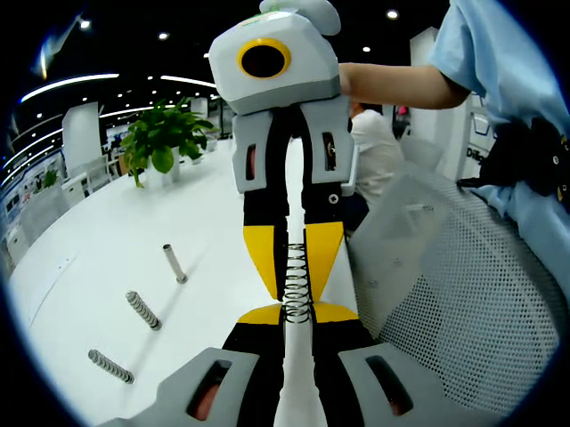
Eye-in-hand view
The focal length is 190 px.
depth to the point at [201, 219] (centimetres): 36.2
distance between the point at [201, 219] and the point at [311, 92] (centimetres): 34.2
direct distance the point at [313, 98]–the point at [199, 332] (centimetres): 23.7
farther from camera (the point at [199, 332] vs the point at [403, 166]): point at [403, 166]
the point at [313, 98] depth (from camera) (centimetres): 10.6
d(the point at [403, 166], the point at [407, 257]) (centimetres): 13.2
